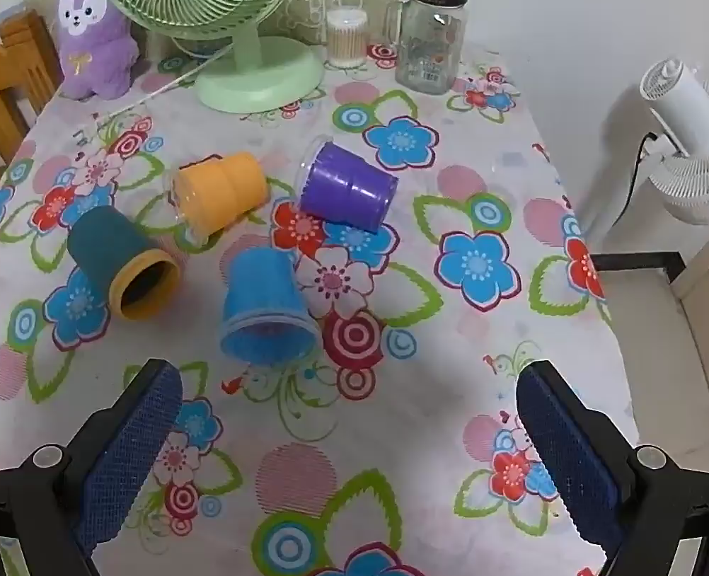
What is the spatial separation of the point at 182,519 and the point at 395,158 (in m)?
0.400

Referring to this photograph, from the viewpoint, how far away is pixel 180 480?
28.7 cm

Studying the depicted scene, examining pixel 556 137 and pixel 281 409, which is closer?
pixel 281 409

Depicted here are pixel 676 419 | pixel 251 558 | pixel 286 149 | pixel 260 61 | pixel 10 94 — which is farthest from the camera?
pixel 676 419

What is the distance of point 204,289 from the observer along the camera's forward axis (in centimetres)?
37.0

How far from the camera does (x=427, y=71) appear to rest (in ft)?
1.588

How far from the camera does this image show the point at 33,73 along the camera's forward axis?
50.5 centimetres

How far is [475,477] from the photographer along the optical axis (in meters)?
0.294

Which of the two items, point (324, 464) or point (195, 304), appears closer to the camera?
point (324, 464)

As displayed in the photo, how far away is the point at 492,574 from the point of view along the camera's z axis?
0.837 feet

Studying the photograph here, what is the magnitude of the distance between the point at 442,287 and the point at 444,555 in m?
0.222

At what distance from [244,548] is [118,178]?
0.404 metres

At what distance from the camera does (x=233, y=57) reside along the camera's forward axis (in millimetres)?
522

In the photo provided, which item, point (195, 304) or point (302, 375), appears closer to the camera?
point (302, 375)

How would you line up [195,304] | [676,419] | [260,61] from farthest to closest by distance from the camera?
[676,419] > [260,61] > [195,304]

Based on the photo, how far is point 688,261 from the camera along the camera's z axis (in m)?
1.174

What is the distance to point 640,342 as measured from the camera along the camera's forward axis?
1.136 meters

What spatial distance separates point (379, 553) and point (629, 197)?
719 millimetres

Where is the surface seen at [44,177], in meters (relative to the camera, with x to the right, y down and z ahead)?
(-0.396, -0.130, 0.439)

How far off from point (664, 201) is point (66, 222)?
35.05 inches

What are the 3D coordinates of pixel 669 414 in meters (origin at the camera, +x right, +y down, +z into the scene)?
(0.943, 0.408, 1.025)

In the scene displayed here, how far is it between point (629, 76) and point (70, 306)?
3.048 ft

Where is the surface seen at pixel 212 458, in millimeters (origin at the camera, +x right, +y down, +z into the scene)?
(-105, 130, 297)
